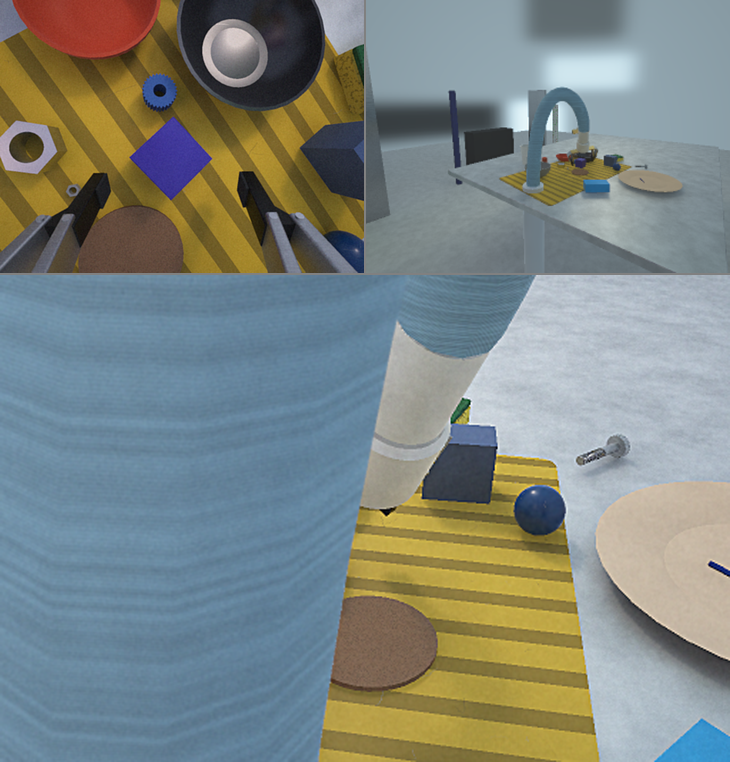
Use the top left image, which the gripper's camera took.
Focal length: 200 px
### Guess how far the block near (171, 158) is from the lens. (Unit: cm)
The camera is 14.8 cm from the block near (171, 158).

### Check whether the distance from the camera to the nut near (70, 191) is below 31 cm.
yes

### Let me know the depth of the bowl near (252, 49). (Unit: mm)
Roughly 206 mm.

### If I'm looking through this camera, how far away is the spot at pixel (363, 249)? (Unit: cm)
Close to 17.8 cm.

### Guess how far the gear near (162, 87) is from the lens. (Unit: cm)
17.8 cm or so.

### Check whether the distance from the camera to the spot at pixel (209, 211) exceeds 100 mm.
yes

